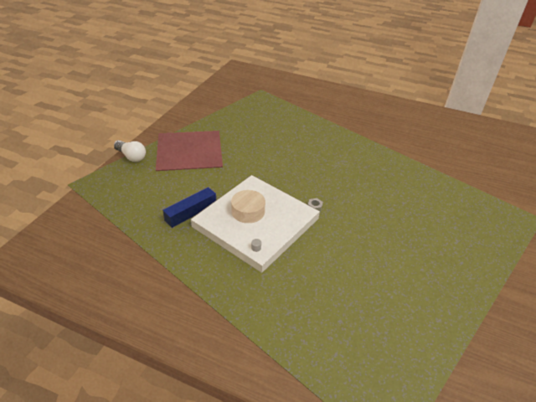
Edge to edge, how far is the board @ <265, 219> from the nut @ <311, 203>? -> About 0.4 cm.
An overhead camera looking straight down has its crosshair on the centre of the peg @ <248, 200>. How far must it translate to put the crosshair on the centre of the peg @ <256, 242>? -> About 6.8 cm.
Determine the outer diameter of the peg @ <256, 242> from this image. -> About 1.3 cm.
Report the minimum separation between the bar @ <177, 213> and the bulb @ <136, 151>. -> About 13.2 cm.
